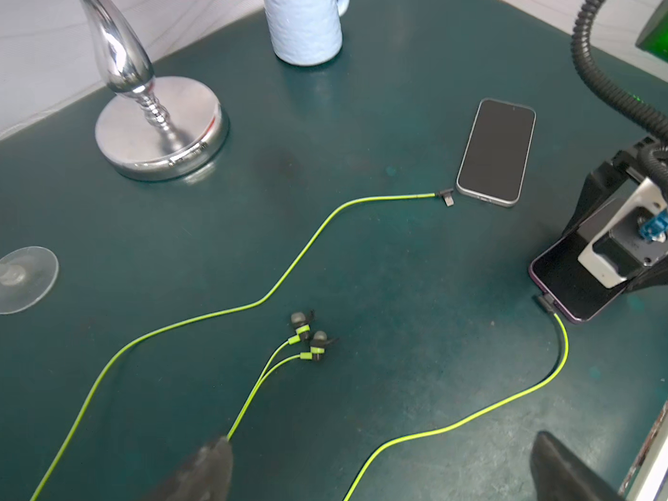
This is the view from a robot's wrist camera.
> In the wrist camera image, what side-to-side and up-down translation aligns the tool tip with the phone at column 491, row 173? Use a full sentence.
The gripper is lined up with the phone at column 491, row 173 once it moves 12.9 cm right and 1.7 cm up.
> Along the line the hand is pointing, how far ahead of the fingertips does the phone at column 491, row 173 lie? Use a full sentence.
Moving straight along its axis, the tool tip reaches the level of the phone at column 491, row 173 after 31.8 cm.
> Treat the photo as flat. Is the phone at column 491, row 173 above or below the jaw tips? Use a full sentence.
The phone at column 491, row 173 appears above the jaw tips in the photo.
